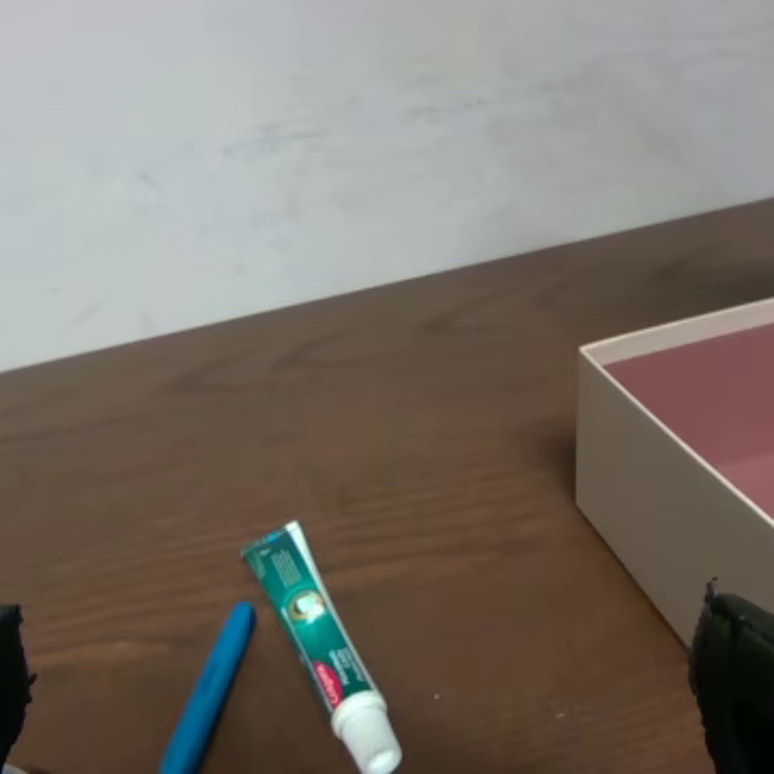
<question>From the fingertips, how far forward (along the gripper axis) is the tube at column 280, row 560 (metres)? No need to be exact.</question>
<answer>0.19 metres</answer>
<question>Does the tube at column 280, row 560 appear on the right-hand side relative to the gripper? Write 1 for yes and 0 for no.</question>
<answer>0</answer>
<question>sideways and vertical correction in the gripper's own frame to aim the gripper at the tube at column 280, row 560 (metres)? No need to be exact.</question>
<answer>left by 0.03 metres, down by 0.15 metres</answer>
